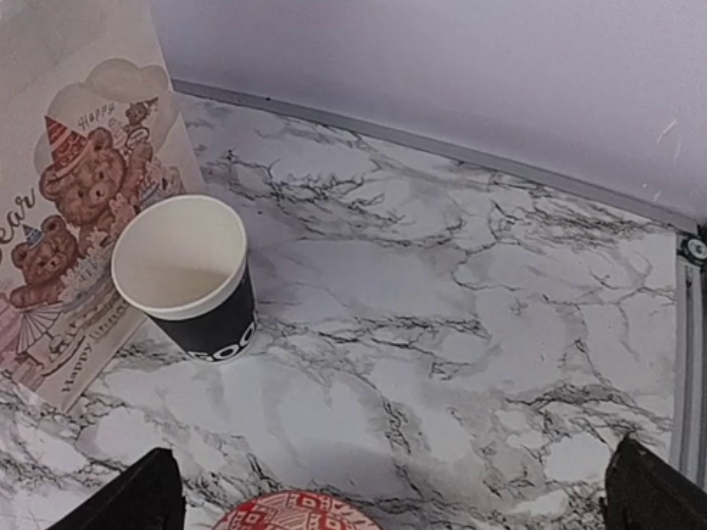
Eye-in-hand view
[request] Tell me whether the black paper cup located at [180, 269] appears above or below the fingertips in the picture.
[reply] In the picture, the black paper cup located at [180, 269] is above the fingertips.
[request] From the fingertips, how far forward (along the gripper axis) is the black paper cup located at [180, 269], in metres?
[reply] About 0.222 m, forward only.
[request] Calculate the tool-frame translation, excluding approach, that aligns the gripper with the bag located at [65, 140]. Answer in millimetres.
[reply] Aligning the claw with the bag located at [65, 140] in the gripper's own frame takes 189 mm left and 29 mm up.
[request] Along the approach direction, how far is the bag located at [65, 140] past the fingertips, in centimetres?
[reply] The bag located at [65, 140]: 18.0 cm.
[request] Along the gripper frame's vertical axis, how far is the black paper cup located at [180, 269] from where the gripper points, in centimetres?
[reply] For the arm to point straight at the black paper cup located at [180, 269], its up/down shift in the gripper frame is 8.0 cm down.
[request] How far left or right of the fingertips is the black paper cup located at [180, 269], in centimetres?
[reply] Looks like 14.8 cm left.
